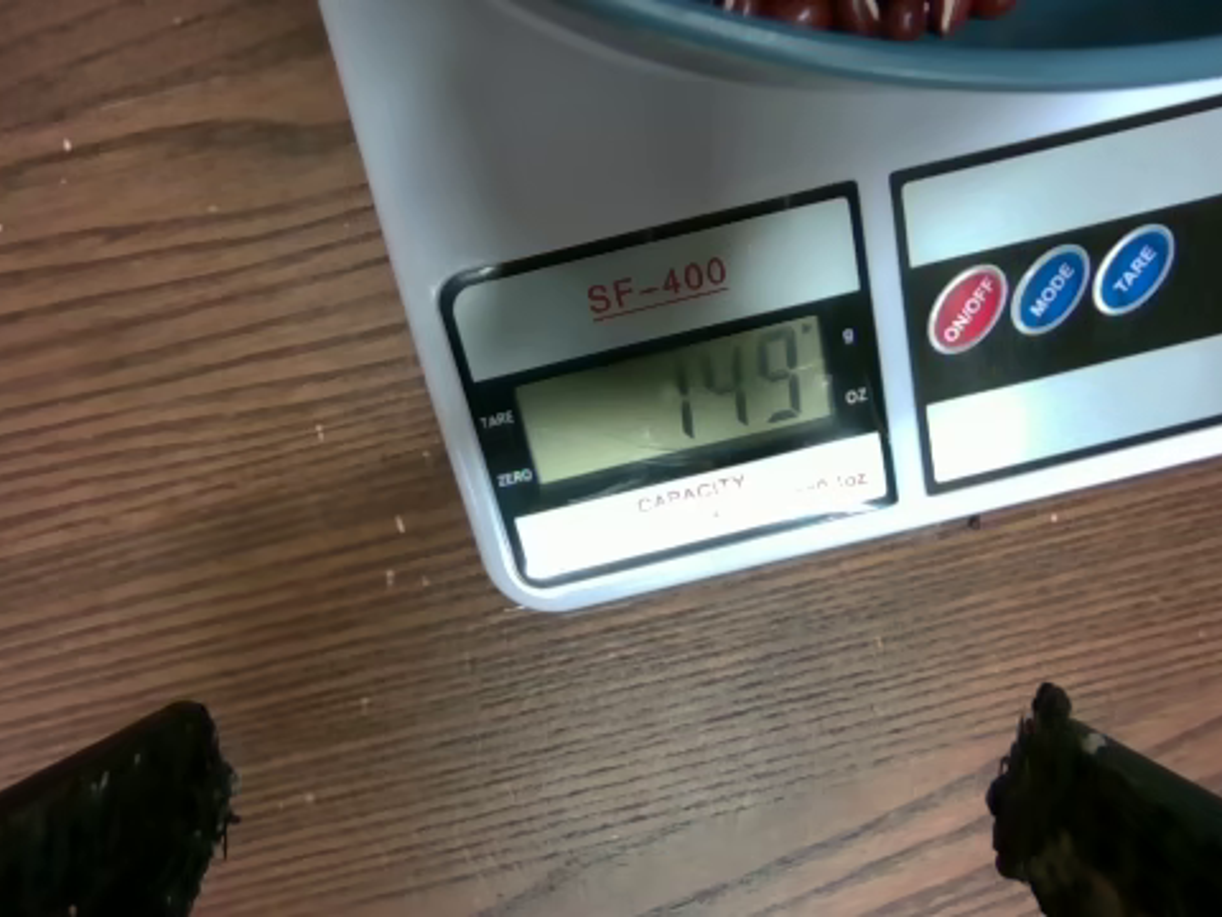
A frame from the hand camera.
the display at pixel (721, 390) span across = 1.7 centimetres
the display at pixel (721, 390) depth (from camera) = 13.9 centimetres
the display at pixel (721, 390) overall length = 5.1 centimetres
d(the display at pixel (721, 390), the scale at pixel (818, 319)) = 2.0 centimetres
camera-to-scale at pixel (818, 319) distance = 13.7 centimetres
